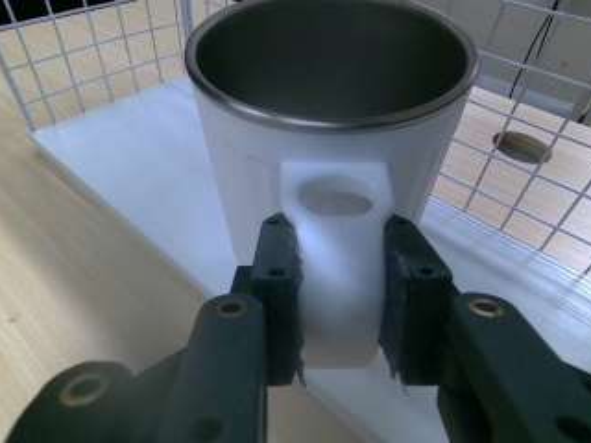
Is point <80, 165> set back farther from the camera than the mug at <327, 139>? True or false?
True.
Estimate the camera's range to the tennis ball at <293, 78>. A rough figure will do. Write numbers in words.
No tennis ball in view.
